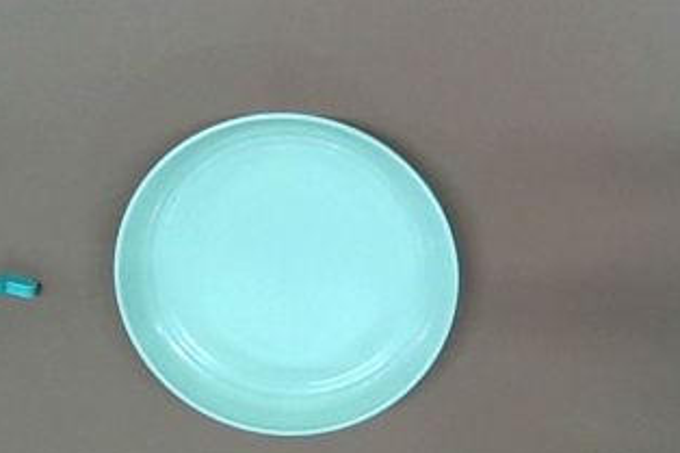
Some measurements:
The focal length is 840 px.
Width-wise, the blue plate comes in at 19.7 cm.
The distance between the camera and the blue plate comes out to 50.3 cm.
